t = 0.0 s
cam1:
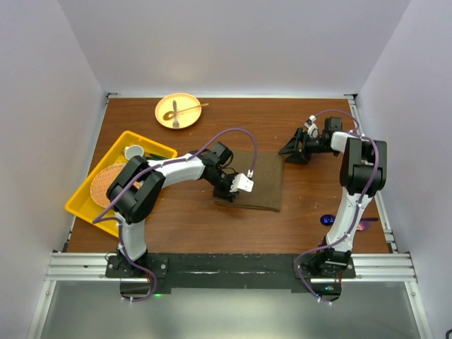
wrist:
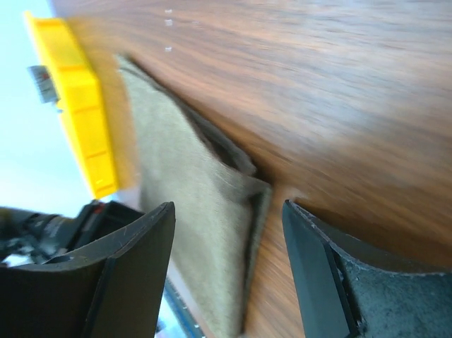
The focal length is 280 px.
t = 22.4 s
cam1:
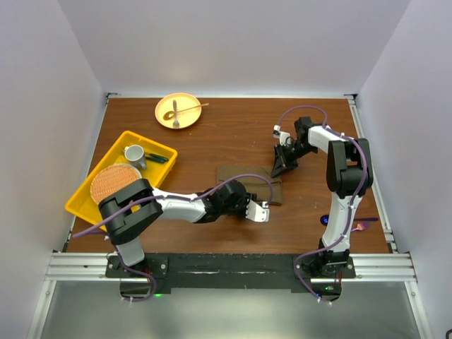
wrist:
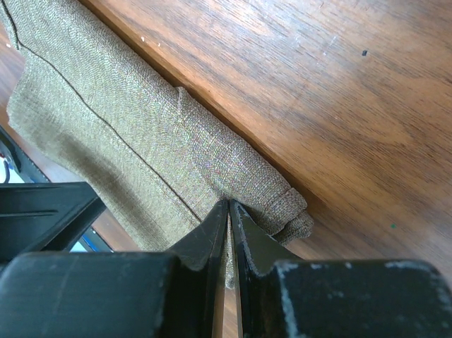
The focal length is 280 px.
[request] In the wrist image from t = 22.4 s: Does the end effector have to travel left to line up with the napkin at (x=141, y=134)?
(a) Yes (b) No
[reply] (a)
